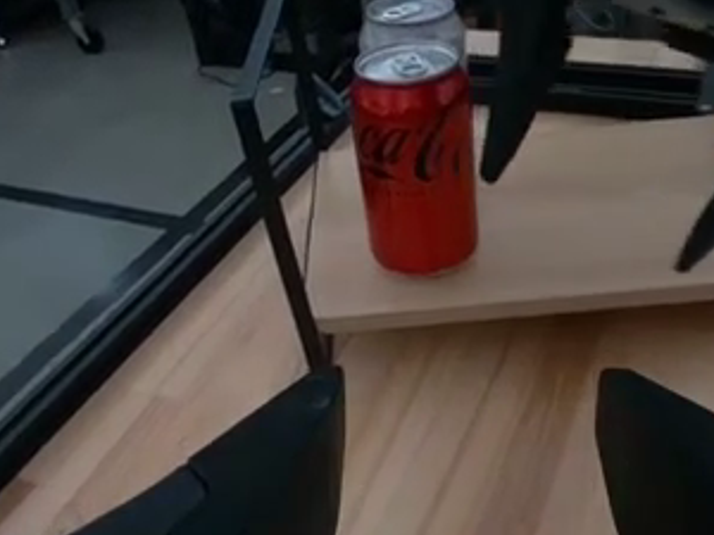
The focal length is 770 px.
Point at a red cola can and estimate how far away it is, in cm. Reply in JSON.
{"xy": [410, 96], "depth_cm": 38.3}
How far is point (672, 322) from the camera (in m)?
0.47
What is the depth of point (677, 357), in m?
0.45
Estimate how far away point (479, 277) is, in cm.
44.8
